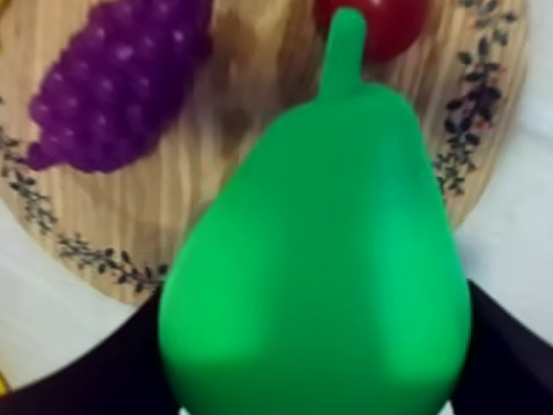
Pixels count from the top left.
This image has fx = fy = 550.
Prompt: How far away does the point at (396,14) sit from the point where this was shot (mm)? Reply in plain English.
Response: The picture puts the point at (396,14) at a depth of 220 mm.

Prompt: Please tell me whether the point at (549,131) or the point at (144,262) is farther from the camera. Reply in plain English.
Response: Comparing the point at (144,262) and the point at (549,131), the more distant object is the point at (144,262).

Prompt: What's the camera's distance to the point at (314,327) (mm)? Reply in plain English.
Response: The camera is separated from the point at (314,327) by 93 mm.

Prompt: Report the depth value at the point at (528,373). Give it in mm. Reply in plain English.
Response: From the viewpoint of this photo, the point at (528,373) is 82 mm away.

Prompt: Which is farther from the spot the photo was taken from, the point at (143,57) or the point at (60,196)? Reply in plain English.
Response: From the camera's viewpoint, the farther of the point at (143,57) and the point at (60,196) is the point at (60,196).

